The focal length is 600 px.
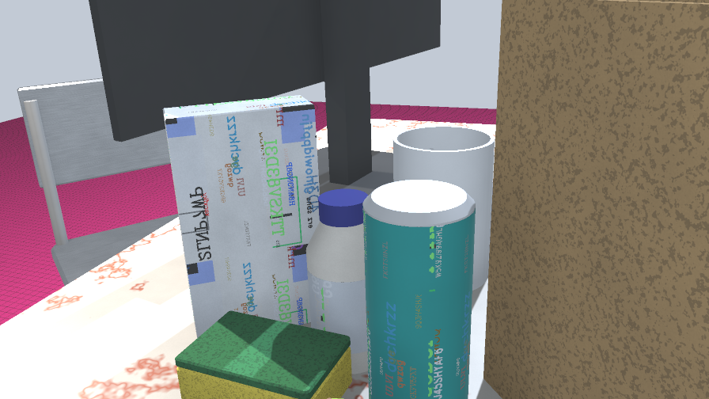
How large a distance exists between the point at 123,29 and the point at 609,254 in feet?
1.144

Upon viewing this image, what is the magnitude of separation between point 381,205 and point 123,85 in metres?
0.250

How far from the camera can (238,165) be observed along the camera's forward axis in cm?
37.5

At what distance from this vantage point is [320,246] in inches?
13.94

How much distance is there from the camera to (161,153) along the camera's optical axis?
1585mm

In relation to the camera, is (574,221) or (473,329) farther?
(473,329)

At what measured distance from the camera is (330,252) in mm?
350

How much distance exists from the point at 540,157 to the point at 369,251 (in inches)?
3.58

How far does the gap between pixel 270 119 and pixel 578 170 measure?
0.191 m

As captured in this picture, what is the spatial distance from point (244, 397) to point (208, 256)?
0.100 m

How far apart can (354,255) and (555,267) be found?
11.5cm

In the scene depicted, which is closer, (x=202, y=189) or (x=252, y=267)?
(x=202, y=189)

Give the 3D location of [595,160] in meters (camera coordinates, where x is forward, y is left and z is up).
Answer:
(0.246, -0.099, 0.016)

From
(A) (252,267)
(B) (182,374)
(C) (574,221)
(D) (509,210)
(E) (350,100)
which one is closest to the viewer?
(C) (574,221)

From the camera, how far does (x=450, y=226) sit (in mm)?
264

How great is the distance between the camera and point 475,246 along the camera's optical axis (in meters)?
0.453

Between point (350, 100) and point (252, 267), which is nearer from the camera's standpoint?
point (252, 267)

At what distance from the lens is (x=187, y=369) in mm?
338

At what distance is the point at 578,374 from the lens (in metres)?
0.279

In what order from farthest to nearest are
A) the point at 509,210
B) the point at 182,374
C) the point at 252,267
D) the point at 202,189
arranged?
1. the point at 252,267
2. the point at 202,189
3. the point at 182,374
4. the point at 509,210

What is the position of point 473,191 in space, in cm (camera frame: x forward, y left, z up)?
(43.5, -8.6, 0.5)

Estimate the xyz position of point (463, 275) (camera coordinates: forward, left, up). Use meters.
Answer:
(0.278, -0.050, -0.035)

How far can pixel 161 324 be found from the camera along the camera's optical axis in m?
0.435
